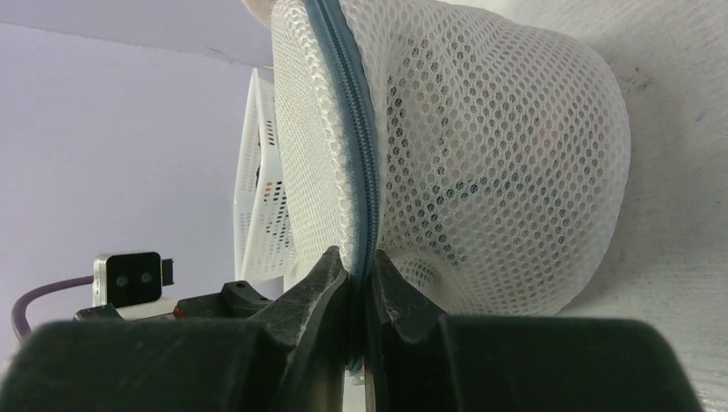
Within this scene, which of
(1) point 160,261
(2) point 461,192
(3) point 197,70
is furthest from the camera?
(3) point 197,70

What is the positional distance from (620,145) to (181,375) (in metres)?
0.178

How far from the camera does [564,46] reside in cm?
16.0

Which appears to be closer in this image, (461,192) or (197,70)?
(461,192)

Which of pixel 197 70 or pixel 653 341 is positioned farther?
pixel 197 70

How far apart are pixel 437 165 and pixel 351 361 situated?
71 mm

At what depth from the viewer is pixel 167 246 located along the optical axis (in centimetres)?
78.8

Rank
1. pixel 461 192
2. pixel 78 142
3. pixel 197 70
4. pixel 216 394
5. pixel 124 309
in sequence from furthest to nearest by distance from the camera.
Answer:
pixel 197 70, pixel 78 142, pixel 124 309, pixel 461 192, pixel 216 394

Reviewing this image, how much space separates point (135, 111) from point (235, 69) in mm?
250

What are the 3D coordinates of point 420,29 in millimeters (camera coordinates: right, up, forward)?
(19, 58, 124)

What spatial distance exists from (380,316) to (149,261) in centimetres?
28.7

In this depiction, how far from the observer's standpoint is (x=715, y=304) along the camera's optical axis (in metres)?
0.138

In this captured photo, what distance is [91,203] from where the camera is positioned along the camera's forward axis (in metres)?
0.747

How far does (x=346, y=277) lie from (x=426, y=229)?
0.041m

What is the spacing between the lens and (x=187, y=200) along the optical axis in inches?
32.37

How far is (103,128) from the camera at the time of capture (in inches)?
30.78

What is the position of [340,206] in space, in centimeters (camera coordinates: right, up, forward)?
(-0.7, 0.0, 11.4)

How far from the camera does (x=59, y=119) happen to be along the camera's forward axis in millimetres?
753

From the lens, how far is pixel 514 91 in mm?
139

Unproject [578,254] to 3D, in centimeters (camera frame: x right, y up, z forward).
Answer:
(9.0, -2.0, 15.7)

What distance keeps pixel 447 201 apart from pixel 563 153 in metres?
0.052

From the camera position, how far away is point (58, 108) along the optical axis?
29.78 inches
